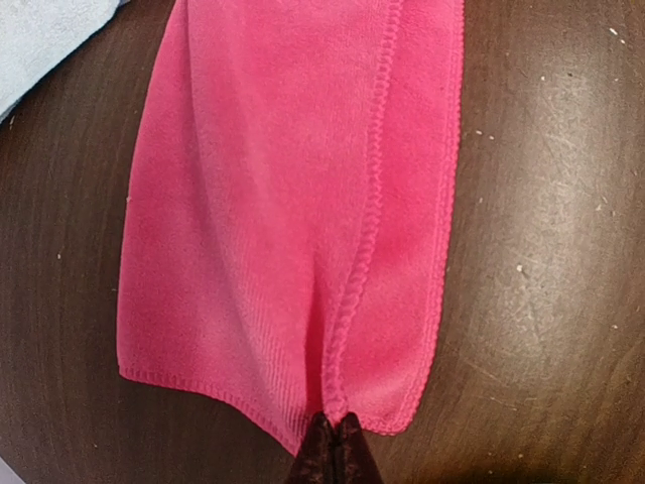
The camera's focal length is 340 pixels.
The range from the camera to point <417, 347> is 12.9 centimetres.
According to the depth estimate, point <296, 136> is 13.0 centimetres from the camera.
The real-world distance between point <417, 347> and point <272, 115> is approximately 11.1 centimetres.
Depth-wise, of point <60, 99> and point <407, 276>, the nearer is point <407, 276>.
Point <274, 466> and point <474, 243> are 14.1 centimetres apart.
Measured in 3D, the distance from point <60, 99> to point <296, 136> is 18.4 centimetres.
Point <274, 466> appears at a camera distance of 14.5 centimetres.
